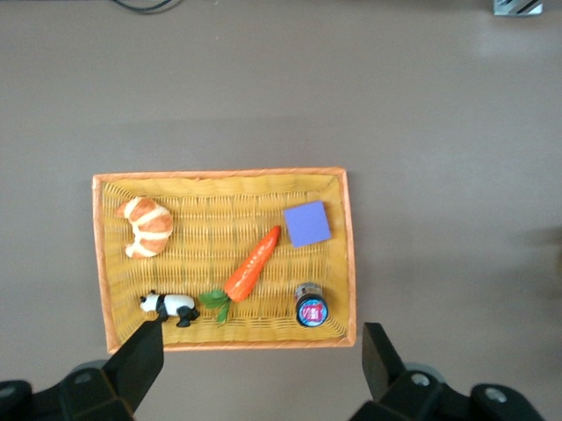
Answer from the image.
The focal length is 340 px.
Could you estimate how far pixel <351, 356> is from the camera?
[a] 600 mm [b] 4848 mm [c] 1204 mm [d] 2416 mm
[a] 600 mm

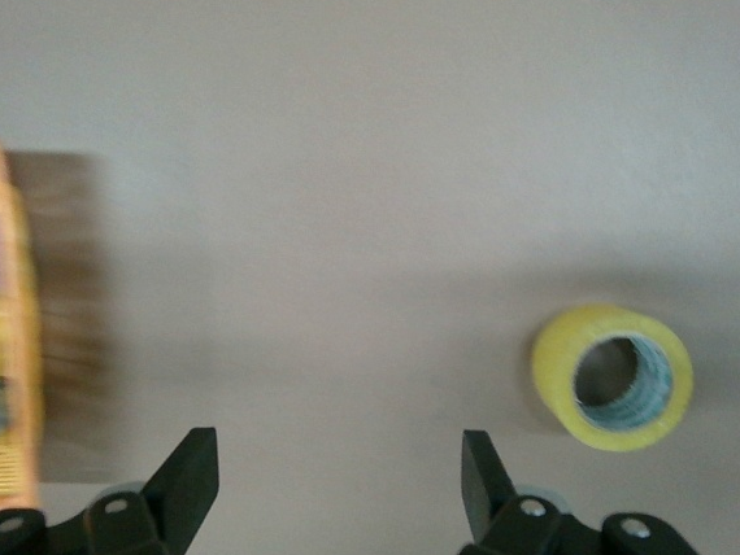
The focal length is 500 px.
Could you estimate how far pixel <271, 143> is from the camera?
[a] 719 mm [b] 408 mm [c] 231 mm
[b] 408 mm

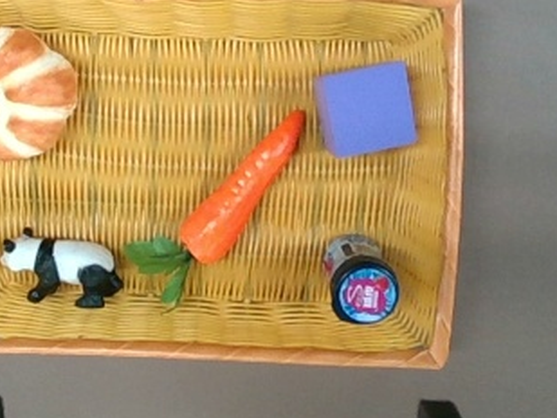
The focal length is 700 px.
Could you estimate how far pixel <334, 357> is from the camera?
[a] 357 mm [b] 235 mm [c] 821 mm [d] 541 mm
[d] 541 mm

